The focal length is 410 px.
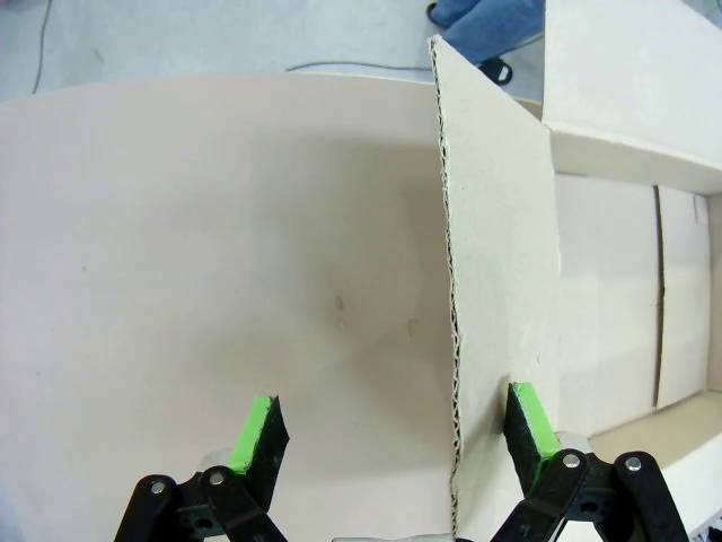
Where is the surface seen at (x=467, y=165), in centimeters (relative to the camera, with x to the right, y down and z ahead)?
(3.4, -4.4, 13.5)

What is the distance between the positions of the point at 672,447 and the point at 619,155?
0.269 metres

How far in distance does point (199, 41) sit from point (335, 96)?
43.57 inches

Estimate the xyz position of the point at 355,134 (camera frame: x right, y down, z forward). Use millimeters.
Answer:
(-10, -116, 287)

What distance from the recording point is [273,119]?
27.4 cm

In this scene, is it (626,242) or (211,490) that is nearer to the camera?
(211,490)

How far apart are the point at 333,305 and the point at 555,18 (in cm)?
24.2

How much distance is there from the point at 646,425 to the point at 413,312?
295 millimetres

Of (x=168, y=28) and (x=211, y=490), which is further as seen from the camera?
(x=168, y=28)

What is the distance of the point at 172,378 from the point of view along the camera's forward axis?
0.878 feet

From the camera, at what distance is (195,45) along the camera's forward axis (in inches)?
40.66

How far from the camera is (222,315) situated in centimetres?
27.4

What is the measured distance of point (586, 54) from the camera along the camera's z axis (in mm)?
196

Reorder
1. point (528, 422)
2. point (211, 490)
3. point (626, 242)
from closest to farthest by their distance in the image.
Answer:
point (211, 490)
point (528, 422)
point (626, 242)

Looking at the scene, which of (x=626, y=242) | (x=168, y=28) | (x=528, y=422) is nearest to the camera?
(x=528, y=422)

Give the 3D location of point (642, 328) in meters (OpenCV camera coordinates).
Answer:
(0.282, 0.038, 0.356)

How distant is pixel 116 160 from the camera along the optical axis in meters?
0.251

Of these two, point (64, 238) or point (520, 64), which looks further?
point (520, 64)

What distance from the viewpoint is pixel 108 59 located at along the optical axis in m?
0.974

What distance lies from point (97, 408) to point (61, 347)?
54mm

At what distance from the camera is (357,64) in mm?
1138

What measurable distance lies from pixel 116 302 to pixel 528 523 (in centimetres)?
28.7

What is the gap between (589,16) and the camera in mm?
187
